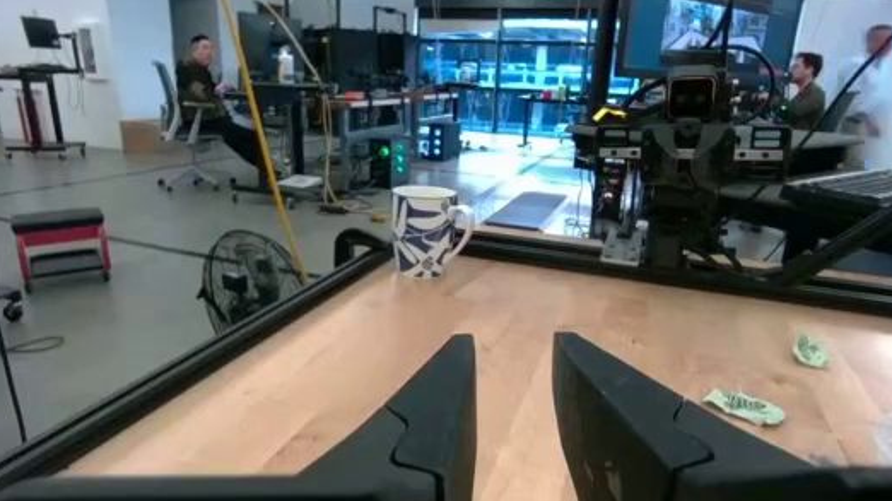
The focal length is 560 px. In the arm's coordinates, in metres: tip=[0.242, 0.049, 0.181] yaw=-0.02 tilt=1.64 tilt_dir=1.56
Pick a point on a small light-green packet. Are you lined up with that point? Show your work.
Small light-green packet: pixel (752, 409)
Going straight down, the gripper lands: below the picture
Error right in the picture ≈ 0.229 m
Error up in the picture ≈ 0.286 m
Picture right, in the arm's axes = (cos(yaw), sin(yaw)) = (cos(-0.02), sin(-0.02)) = (1.000, -0.020)
Picture up, in the arm's axes = (-sin(yaw), cos(yaw)) = (0.020, 1.000)
Move = error right × picture right + error up × picture up = 0.229 × (1.000, -0.020) + 0.286 × (0.020, 1.000) = (0.235, 0.281) m
Target = tip + move = (0.242, 0.049) + (0.235, 0.281) = (0.477, 0.330) m
Length of the move = √(0.235² + 0.281²) = 0.366 m
Lined up (within 0.02 m)? 0.366 ≥ 0.02, so no
